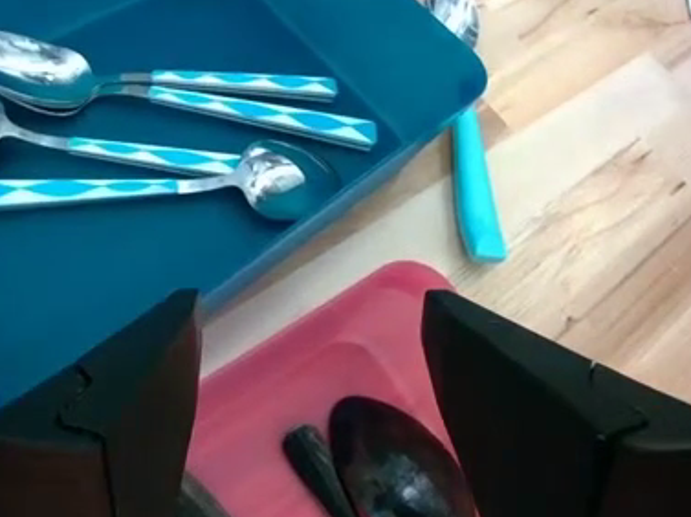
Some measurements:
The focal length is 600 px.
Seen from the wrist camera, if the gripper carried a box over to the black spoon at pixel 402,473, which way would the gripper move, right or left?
right

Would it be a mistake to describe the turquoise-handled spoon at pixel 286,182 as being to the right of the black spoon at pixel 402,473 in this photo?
yes

